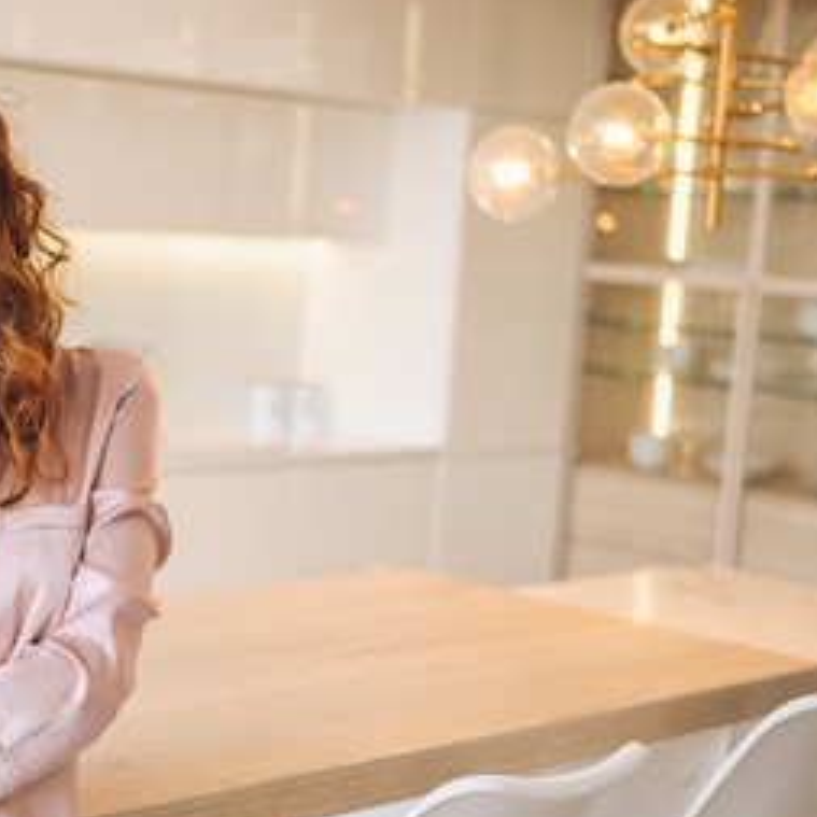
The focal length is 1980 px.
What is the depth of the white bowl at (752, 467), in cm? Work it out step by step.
Edges: (701, 465), (779, 468)
Physical size ≈ 21.2 cm
Size in pixels = √((779 - 701)² + (468 - 465)²) = 78 px
Depth = focal length × physical size / size in pixels = 1980 × 21.2 / 78 = 538.2 cm
